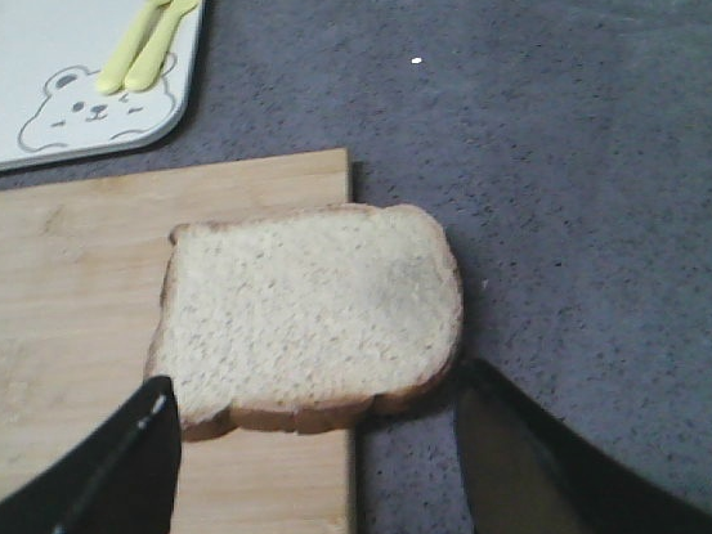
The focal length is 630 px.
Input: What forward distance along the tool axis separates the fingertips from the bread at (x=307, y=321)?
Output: 14.7 centimetres.
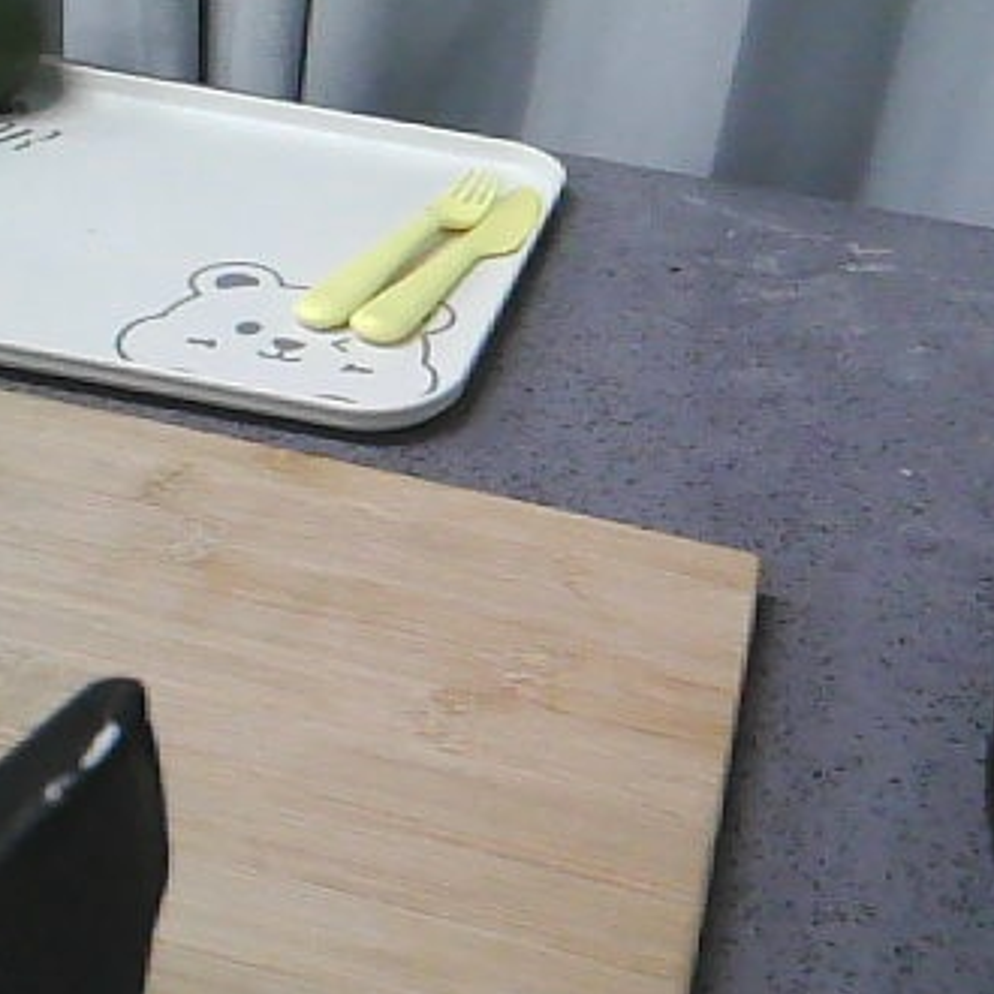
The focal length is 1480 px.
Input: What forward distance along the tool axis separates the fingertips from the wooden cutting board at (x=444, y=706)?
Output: 21.0 centimetres.
